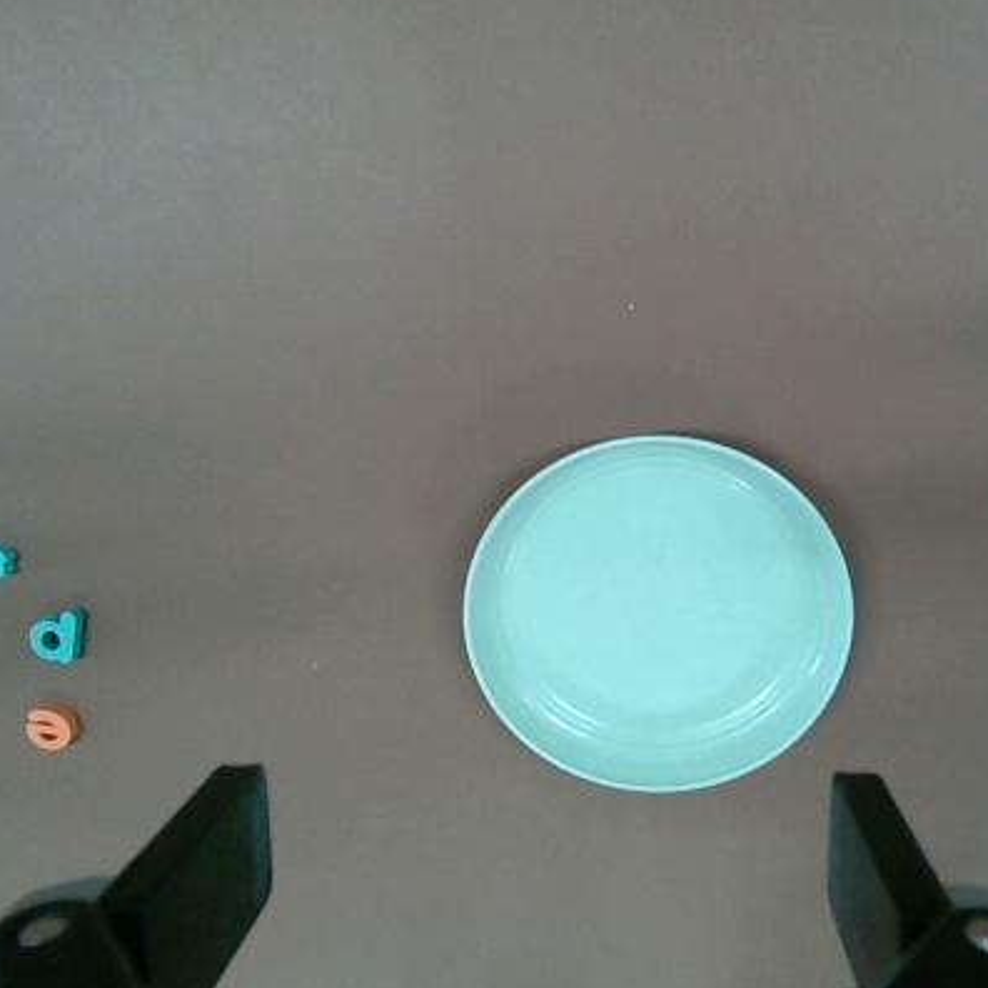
Input: can u tell if the plate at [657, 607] is left or right of gripper
Output: Right, as far as I can tell.
Input: Project the fingertip-to-plate vector onto the approach axis: how long is it?
Output: 0.340 m in the pointing direction.
